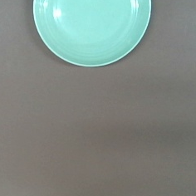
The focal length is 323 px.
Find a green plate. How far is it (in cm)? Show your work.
Location: (92, 6)
Edge pixels: (33, 6), (151, 6)
Apparent size = 151 - 33 = 118 px
Actual size ≈ 20.0 cm
Distance from the camera = focal length · actual size / apparent size = 323 · 20.0 / 118 = 54.7 cm
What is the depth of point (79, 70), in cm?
59.0
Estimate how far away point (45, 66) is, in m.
0.591
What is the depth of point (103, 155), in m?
0.618
